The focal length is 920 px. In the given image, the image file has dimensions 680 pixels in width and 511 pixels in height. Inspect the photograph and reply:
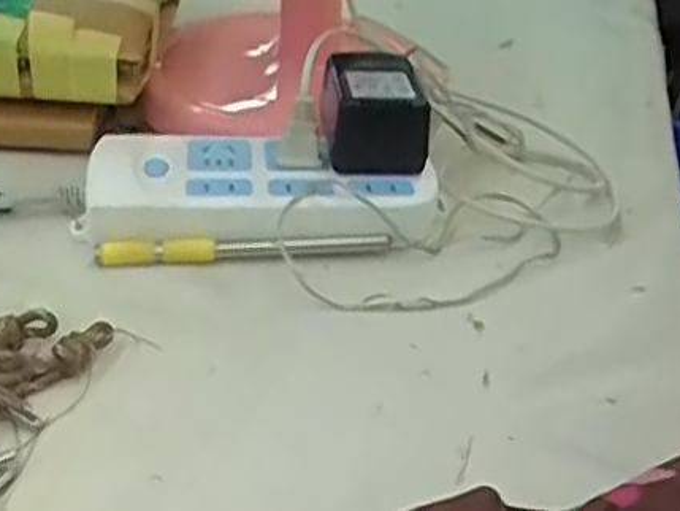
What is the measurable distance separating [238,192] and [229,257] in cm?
3.6

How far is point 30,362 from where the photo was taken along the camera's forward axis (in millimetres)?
389

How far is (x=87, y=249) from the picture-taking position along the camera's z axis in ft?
1.537

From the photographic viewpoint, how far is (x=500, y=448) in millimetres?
380

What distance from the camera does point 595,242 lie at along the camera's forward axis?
49.7 centimetres

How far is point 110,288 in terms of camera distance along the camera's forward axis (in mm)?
443

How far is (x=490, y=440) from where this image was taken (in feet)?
1.254

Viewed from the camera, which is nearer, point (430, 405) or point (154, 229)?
point (430, 405)

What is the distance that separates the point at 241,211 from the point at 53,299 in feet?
0.333

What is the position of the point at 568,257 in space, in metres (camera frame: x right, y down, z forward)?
(0.120, 0.001, 0.485)

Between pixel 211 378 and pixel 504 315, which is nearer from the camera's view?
pixel 211 378

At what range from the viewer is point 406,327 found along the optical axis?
1.451 feet

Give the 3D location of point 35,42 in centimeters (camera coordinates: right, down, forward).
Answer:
(-16.8, -11.8, 50.8)

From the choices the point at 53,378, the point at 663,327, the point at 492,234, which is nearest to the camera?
the point at 53,378

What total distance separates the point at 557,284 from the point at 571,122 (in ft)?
1.060

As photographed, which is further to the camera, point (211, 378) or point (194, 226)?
point (194, 226)

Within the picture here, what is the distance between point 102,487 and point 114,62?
0.821ft

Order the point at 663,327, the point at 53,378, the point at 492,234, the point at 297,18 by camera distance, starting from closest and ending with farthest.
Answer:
the point at 53,378 → the point at 663,327 → the point at 492,234 → the point at 297,18

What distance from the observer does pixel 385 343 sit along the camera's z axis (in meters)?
0.433

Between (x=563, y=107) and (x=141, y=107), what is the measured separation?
1.230ft

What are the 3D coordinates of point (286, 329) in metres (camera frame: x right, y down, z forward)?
(-0.025, 0.035, 0.433)

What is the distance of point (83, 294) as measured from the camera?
439 millimetres

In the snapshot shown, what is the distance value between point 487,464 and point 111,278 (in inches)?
7.93
